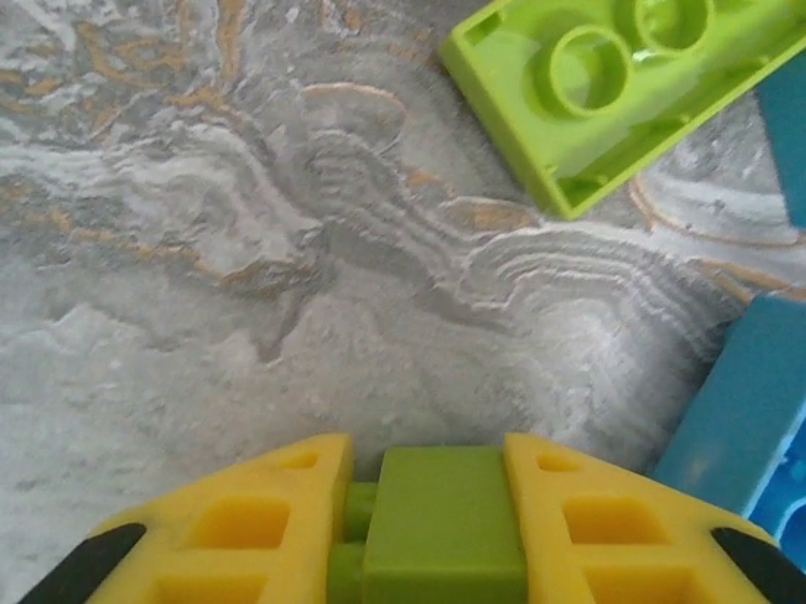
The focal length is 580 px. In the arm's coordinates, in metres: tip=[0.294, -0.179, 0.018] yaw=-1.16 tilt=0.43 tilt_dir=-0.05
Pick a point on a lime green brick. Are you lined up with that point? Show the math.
Lime green brick: pixel (437, 546)
Where the gripper would land: (425, 469)
Offset right in the picture ≈ -0.003 m
Offset up in the picture ≈ 0.000 m
Picture right, in the arm's axes = (cos(yaw), sin(yaw)) = (cos(-1.16), sin(-1.16)) = (0.399, -0.917)
Picture up, in the arm's axes = (-sin(yaw), cos(yaw)) = (0.917, 0.399)
Move = offset right · picture right + offset up · picture up = -0.003 · (0.399, -0.917) + 0.000 · (0.917, 0.399) = (-0.001, 0.003) m
New position = tip + move = (0.294, -0.179) + (-0.001, 0.003) = (0.293, -0.176) m
Length of the move = √((-0.001)² + 0.003²) = 0.003 m
Lined up (within 0.02 m)? 0.003 < 0.02, so yes
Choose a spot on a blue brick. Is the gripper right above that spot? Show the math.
Blue brick: pixel (792, 428)
Where the gripper would land: (425, 469)
Offset right in the picture ≈ 0.050 m
Offset up in the picture ≈ 0.010 m
Picture right, in the arm's axes = (cos(yaw), sin(yaw)) = (cos(-1.16), sin(-1.16)) = (0.399, -0.917)
Picture up, in the arm's axes = (-sin(yaw), cos(yaw)) = (0.917, 0.399)
Move = offset right · picture right + offset up · picture up = 0.050 · (0.399, -0.917) + 0.010 · (0.917, 0.399) = (0.029, -0.042) m
New position = tip + move = (0.294, -0.179) + (0.029, -0.042) = (0.323, -0.221) m
Length of the move = √(0.029² + (-0.042)²) = 0.051 m
Lined up (within 0.02 m)? 0.051 ≥ 0.02, so no
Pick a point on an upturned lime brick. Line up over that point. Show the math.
Upturned lime brick: pixel (660, 40)
Where the gripper would land: (425, 469)
Offset right in the picture ≈ 0.036 m
Offset up in the picture ≈ 0.068 m
Picture right, in the arm's axes = (cos(yaw), sin(yaw)) = (cos(-1.16), sin(-1.16)) = (0.399, -0.917)
Picture up, in the arm's axes = (-sin(yaw), cos(yaw)) = (0.917, 0.399)
Move = offset right · picture right + offset up · picture up = 0.036 · (0.399, -0.917) + 0.068 · (0.917, 0.399) = (0.077, -0.006) m
New position = tip + move = (0.294, -0.179) + (0.077, -0.006) = (0.371, -0.185) m
Length of the move = √(0.077² + (-0.006)²) = 0.077 m
Already lined up (within 0.02 m)? 0.077 ≥ 0.02, so no
